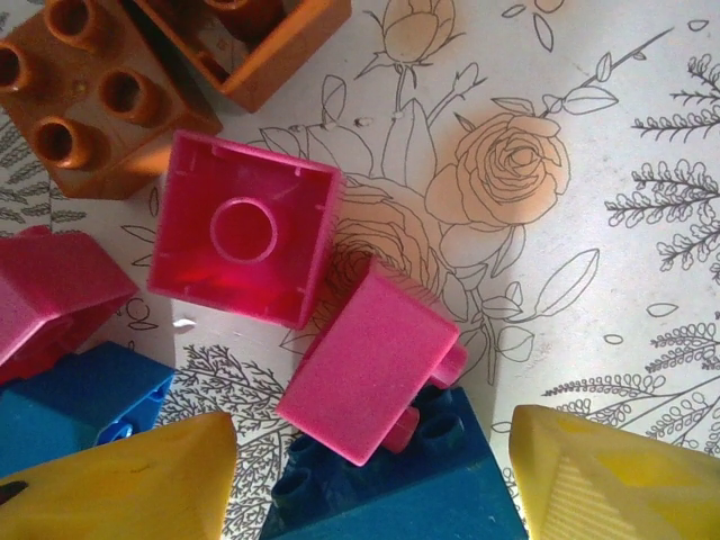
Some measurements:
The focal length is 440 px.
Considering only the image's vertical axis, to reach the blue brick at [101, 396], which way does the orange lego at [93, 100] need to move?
down

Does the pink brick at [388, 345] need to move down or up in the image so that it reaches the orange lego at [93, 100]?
up

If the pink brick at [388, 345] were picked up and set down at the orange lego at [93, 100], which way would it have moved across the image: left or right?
left

